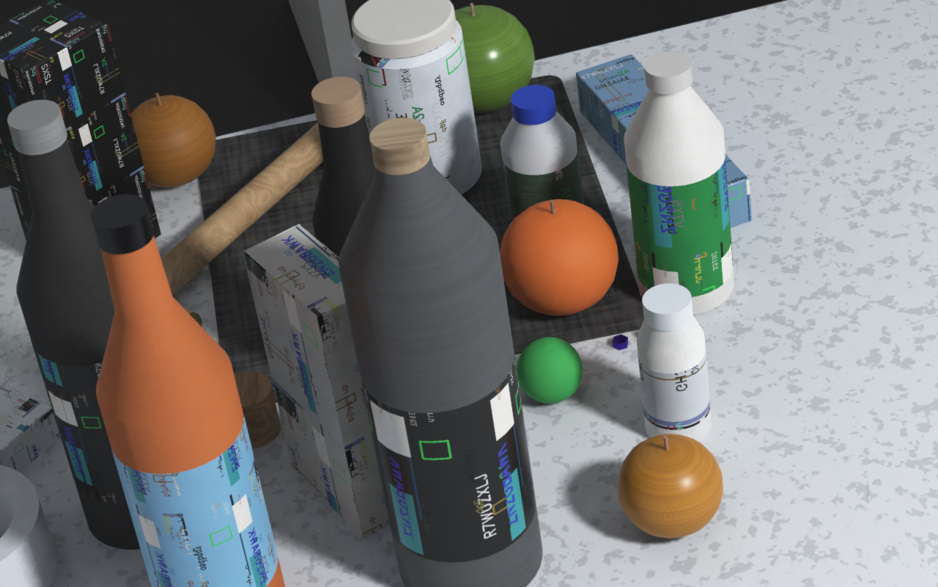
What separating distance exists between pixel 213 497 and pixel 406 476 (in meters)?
0.110

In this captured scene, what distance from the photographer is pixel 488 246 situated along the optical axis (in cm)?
125.5

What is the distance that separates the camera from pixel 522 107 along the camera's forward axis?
158.1cm

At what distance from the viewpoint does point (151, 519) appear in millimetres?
1304

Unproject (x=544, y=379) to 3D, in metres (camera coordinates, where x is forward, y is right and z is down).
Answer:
(1.487, 0.048, 0.055)

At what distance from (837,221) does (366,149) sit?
1.250 ft

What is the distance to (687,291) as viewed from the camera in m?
1.422

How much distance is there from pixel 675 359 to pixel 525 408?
0.435 ft

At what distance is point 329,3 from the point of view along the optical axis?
2.898 meters

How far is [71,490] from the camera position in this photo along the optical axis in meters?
1.505

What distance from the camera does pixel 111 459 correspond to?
4.617ft

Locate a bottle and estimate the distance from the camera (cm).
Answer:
[176, 423], 125.6 cm

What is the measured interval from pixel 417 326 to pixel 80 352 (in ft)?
0.749

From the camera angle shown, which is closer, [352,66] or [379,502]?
[379,502]

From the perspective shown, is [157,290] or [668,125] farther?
[668,125]

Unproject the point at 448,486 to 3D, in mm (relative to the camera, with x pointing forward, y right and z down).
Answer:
(1315, -12, 109)

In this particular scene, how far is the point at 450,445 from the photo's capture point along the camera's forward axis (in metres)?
1.297
